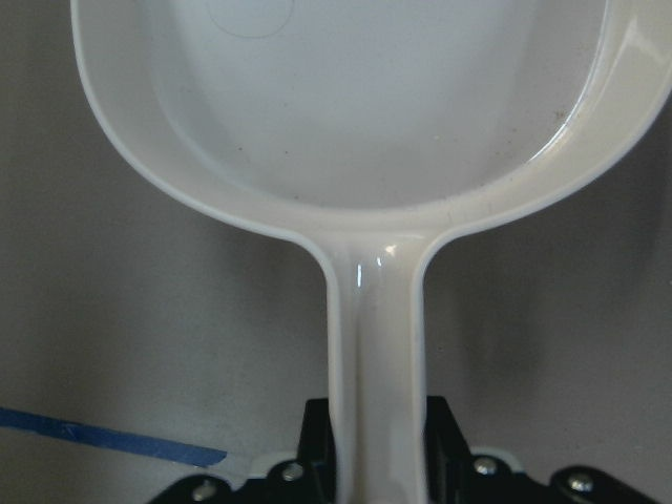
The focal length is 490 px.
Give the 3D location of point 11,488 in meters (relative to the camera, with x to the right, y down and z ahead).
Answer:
(-0.171, 0.124, 0.253)

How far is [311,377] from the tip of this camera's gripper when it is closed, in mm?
77

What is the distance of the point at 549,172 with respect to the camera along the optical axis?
17.3 cm

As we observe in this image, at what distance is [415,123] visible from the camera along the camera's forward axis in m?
0.208

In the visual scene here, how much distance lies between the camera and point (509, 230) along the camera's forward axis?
0.222 metres

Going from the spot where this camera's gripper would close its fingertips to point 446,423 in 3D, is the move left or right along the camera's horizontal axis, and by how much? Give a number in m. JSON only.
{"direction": "right", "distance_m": 0.019}

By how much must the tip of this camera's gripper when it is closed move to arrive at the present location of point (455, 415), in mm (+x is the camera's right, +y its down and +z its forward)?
(42, 18, 66)

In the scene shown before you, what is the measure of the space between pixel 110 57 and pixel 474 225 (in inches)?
5.69

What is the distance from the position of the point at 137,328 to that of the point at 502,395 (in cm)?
17.9

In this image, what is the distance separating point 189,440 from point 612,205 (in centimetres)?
22.7

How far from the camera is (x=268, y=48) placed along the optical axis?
214 millimetres

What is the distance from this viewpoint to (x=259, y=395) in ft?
0.776

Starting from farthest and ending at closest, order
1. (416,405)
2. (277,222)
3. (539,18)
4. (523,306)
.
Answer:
(523,306), (539,18), (277,222), (416,405)

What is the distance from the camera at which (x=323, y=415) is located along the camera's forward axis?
0.143m

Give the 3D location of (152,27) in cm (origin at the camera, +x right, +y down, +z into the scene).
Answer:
(-7.7, -9.3, 20.2)

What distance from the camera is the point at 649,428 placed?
0.706ft

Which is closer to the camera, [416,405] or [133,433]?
[416,405]

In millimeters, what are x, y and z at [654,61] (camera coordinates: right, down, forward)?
(108, -65, 166)

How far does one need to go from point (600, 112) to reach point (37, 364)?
0.926 feet

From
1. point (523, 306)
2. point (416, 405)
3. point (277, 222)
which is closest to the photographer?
point (416, 405)

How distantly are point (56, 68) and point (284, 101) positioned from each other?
0.417 feet

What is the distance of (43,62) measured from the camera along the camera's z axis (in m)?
0.248

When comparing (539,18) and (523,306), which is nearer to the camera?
(539,18)

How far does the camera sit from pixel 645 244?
0.215 m

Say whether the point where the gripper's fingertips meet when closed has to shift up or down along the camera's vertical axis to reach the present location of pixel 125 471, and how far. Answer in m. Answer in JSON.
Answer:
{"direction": "down", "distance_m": 0.053}

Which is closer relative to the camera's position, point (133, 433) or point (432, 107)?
point (432, 107)

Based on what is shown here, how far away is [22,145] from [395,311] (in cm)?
21.9
